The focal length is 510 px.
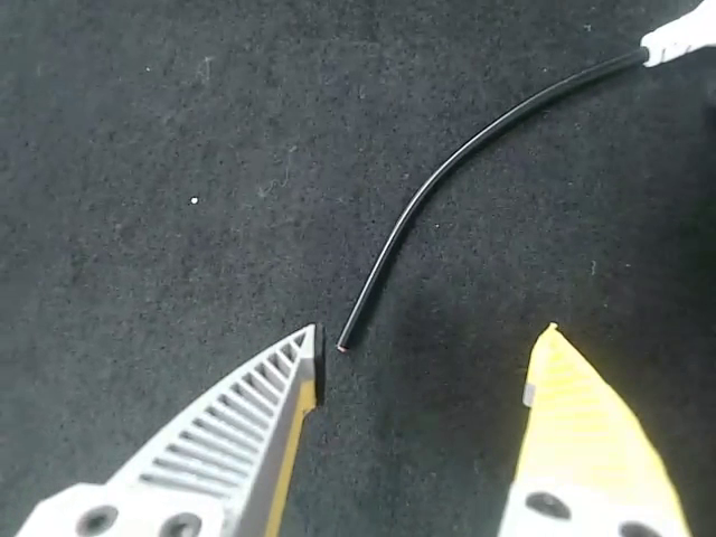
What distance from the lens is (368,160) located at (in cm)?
16.5

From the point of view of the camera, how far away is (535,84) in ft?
0.524

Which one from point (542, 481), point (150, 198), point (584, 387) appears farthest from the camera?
point (150, 198)

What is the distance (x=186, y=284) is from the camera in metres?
0.169

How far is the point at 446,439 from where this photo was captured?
0.493 ft

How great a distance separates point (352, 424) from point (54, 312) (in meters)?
0.109

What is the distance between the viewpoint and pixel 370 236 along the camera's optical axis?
0.529 ft

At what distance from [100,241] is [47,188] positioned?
0.029 m

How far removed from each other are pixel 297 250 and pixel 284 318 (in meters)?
0.022

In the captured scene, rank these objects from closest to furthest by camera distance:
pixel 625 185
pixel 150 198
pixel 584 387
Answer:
pixel 584 387
pixel 625 185
pixel 150 198

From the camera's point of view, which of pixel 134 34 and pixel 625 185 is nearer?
pixel 625 185

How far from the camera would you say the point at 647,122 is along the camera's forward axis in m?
0.153

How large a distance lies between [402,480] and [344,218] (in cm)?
8.1

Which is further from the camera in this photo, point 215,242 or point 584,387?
point 215,242

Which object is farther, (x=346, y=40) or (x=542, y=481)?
(x=346, y=40)

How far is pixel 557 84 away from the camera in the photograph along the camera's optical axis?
0.159 m

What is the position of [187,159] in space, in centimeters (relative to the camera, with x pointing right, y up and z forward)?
(-5.4, 3.5, 17.4)

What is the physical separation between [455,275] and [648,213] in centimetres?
5.8

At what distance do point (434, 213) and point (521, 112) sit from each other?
41 mm

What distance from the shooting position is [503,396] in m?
0.149

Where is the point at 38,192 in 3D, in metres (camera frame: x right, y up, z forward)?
(-0.109, 0.025, 0.181)

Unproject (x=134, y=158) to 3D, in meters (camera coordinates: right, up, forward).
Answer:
(-0.073, 0.036, 0.178)

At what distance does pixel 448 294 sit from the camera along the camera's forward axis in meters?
0.155
